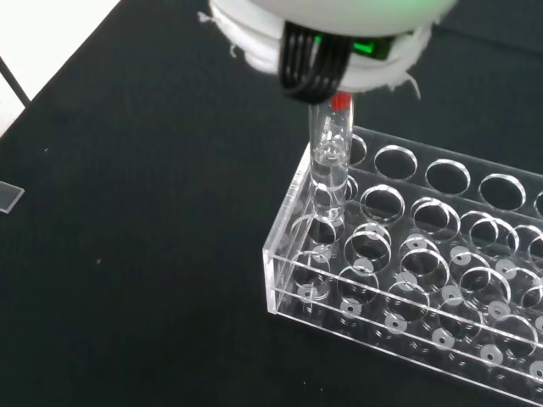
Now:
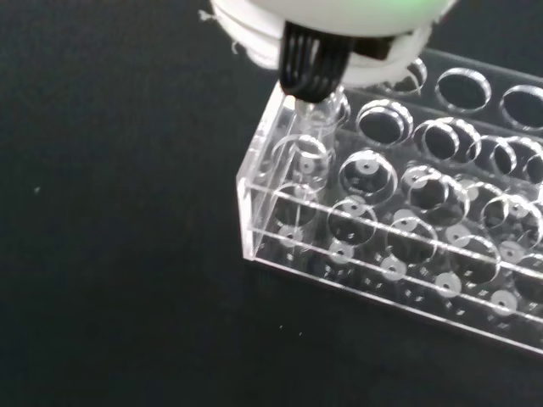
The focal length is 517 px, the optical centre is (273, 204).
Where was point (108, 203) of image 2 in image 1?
[154, 266]
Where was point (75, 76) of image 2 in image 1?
[126, 162]
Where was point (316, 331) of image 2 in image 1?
[331, 377]
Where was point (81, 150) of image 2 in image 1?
[131, 223]
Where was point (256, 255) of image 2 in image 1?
[278, 310]
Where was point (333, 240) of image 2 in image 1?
[343, 299]
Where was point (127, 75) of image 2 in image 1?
[170, 161]
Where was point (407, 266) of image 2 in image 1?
[407, 322]
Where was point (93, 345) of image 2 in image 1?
[142, 388]
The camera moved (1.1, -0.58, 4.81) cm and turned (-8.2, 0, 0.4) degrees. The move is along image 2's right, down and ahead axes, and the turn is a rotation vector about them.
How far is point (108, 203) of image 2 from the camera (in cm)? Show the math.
Same point in image 1: (154, 266)
Lens distortion: small
Without the rotation = (154, 266) rotated by (8.2, 0, -0.4) degrees = (155, 193)
Shift in x = 155 - 108 = 47 px
Pixels from centre = 155 - 273 = -118 px
Depth = (focal length * move right - pixels from centre * move ahead) / shift = (517 * 1.1 - (-118) * 4.81) / 47 = (568.7 - (-567.58)) / 47 = 1136.28 / 47 = 24.2 cm
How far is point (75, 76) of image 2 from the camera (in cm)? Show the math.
Same point in image 1: (126, 162)
Lens distortion: small
Without the rotation = (126, 162) rotated by (8.2, 0, -0.4) degrees = (122, 87)
Shift in x = 122 - 75 = 47 px
Pixels from centre = 122 - 273 = -151 px
Depth = (focal length * move right - pixels from centre * move ahead) / shift = (517 * 1.1 - (-151) * 4.81) / 47 = (568.7 - (-726.31)) / 47 = 1295.01 / 47 = 27.6 cm
